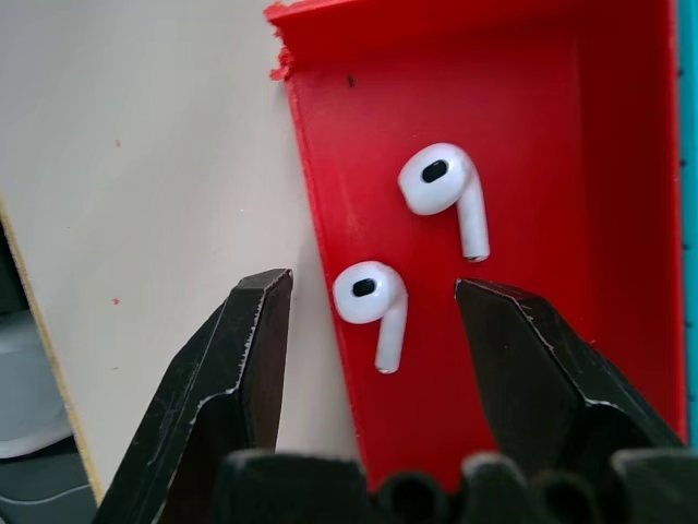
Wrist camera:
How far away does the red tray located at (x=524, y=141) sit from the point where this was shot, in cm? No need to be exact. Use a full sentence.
In camera coordinates, the red tray located at (x=524, y=141) has a depth of 11 centimetres.

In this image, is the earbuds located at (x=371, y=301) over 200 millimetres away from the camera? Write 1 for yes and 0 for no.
0

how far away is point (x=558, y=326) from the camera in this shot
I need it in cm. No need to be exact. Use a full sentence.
The camera is separated from point (x=558, y=326) by 7 centimetres.

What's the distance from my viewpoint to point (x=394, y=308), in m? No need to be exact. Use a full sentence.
The depth of point (x=394, y=308) is 0.11 metres.

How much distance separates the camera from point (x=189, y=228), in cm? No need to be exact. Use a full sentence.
Point (x=189, y=228) appears at a camera distance of 12 centimetres.

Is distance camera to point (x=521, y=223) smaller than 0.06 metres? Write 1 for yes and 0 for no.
0

